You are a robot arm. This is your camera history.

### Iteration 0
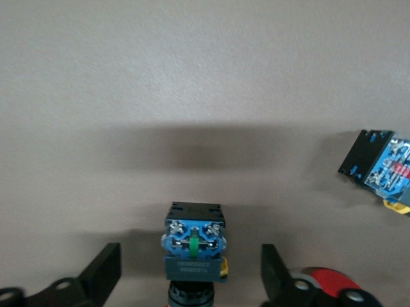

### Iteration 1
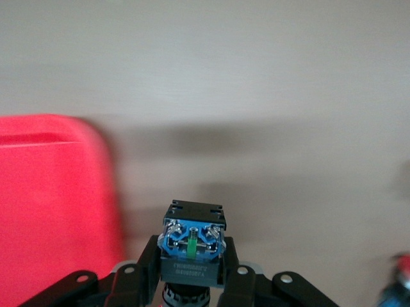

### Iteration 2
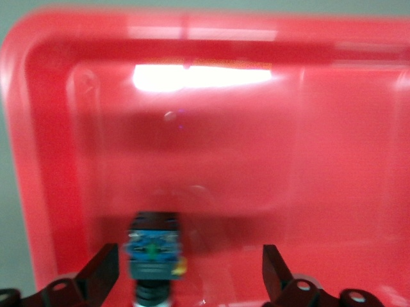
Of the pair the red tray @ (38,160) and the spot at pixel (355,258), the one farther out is the spot at pixel (355,258).
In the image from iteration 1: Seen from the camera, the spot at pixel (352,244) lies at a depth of 0.245 metres.
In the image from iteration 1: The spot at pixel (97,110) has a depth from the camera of 0.213 metres.
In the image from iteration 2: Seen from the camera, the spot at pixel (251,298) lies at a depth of 0.216 metres.
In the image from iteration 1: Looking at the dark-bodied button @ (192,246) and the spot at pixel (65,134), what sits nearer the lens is the dark-bodied button @ (192,246).
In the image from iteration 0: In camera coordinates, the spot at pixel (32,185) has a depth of 0.160 metres.
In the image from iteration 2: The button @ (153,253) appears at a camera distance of 0.165 metres.
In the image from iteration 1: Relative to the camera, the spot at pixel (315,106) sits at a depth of 0.220 metres.
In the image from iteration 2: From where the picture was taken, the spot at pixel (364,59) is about 0.175 metres away.
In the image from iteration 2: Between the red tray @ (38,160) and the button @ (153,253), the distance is 0.092 metres.
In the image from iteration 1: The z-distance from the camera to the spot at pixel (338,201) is 0.237 metres.
